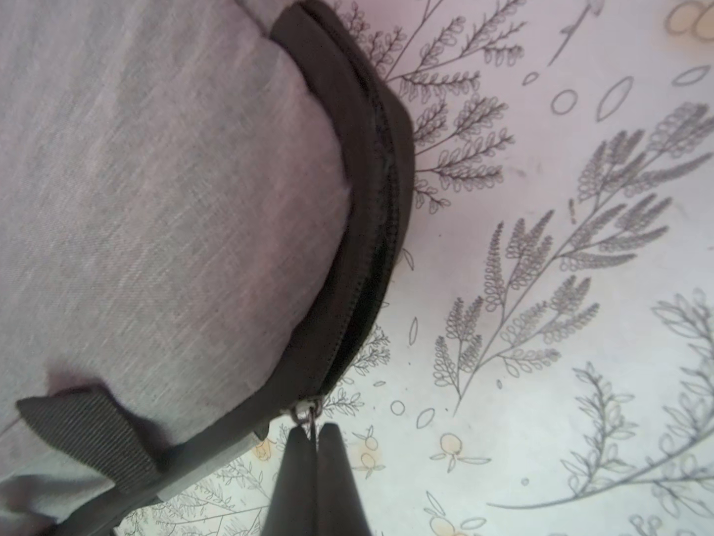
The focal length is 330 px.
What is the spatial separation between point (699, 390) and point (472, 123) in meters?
0.097

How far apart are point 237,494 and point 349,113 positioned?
0.208 meters

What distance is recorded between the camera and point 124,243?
9.4 cm

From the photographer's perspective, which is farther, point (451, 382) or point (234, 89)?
point (451, 382)

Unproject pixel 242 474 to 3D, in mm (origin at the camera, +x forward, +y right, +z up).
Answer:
(190, -68, -113)

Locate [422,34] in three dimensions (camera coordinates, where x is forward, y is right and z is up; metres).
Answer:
(0.118, 0.022, 0.076)

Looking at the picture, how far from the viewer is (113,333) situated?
9.4cm

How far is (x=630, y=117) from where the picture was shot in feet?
0.341

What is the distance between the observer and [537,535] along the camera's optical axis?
13.1 cm

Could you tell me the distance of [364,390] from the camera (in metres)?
0.149

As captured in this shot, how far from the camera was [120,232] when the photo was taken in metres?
0.094

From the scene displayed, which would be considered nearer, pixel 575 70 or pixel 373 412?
pixel 575 70

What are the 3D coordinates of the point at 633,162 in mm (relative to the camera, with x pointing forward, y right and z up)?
(105, 78, 28)

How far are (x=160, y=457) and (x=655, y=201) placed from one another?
163 millimetres

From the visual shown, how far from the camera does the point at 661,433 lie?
114 millimetres

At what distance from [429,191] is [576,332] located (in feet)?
0.207

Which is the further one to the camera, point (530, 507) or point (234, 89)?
point (530, 507)

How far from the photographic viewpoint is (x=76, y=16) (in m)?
0.114

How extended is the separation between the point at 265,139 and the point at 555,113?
89mm

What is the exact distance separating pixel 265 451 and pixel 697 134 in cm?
20.5

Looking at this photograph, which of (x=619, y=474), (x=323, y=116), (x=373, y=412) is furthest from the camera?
(x=373, y=412)

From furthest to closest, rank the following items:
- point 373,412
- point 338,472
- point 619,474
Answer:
1. point 373,412
2. point 619,474
3. point 338,472

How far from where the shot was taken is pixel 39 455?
0.371 feet
